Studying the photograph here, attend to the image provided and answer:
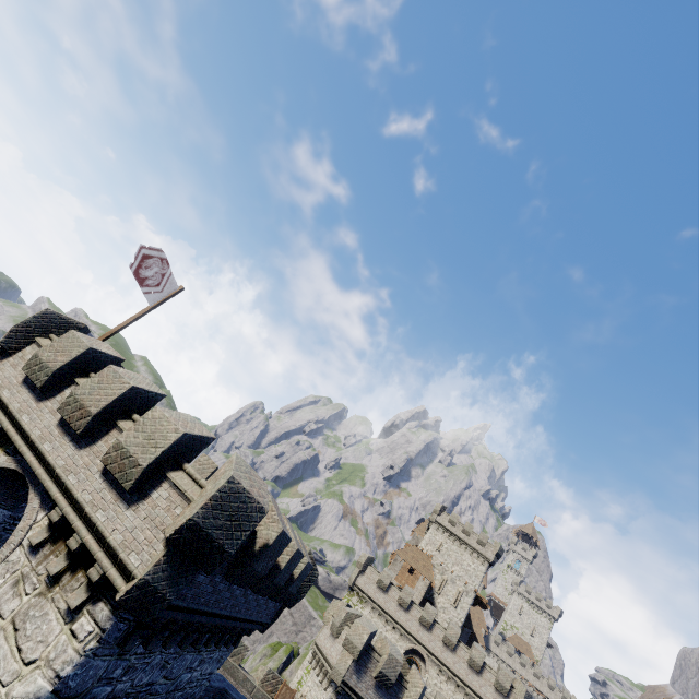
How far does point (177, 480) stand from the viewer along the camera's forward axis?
8.70 meters

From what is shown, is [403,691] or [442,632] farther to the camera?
[442,632]

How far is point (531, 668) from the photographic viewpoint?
77.6m

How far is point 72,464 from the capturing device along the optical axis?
30.1 feet

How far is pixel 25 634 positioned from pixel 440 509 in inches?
2374

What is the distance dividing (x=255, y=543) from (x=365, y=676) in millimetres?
22455

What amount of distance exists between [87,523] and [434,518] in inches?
2349

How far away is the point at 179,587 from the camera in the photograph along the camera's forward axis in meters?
7.64

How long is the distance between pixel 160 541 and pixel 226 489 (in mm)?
1798

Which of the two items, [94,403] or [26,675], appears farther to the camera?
[94,403]

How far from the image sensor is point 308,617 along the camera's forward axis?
70.4m

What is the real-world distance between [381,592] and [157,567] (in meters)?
43.9

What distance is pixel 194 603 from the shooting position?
8.73m

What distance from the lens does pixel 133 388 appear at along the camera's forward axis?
1017 centimetres

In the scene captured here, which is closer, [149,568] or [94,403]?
[149,568]

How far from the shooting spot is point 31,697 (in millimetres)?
6719

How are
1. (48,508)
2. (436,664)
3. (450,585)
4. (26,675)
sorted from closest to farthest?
1. (26,675)
2. (48,508)
3. (436,664)
4. (450,585)

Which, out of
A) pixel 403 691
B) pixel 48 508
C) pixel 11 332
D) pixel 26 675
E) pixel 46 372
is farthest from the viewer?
pixel 403 691

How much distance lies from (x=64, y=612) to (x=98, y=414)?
4474mm

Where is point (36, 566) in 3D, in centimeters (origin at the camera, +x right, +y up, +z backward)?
(-727, -504, -812)

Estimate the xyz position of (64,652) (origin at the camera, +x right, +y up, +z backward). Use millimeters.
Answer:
(-5772, -6148, -7090)

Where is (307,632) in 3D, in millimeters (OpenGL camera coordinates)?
(-8256, -55651, -68625)

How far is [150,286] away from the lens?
13938 millimetres
